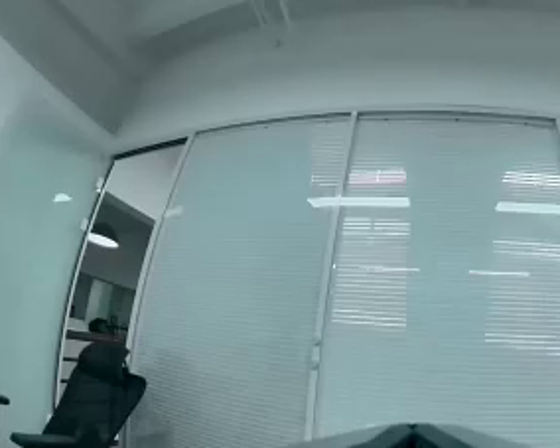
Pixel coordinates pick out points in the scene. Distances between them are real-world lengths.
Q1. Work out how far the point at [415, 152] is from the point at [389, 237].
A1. 42 cm

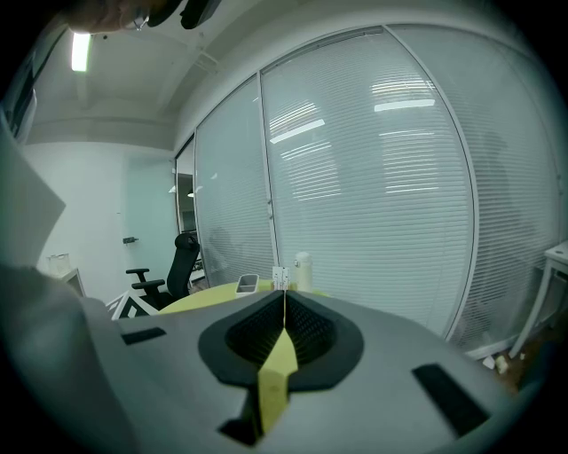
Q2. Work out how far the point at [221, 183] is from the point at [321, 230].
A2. 84 cm

